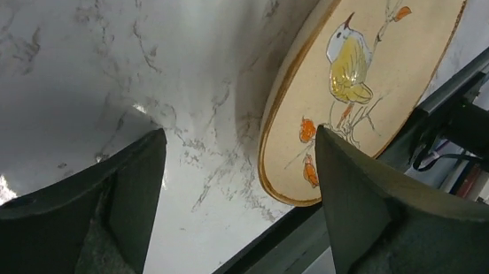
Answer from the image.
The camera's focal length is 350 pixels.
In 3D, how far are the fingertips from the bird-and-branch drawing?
9.7 centimeters
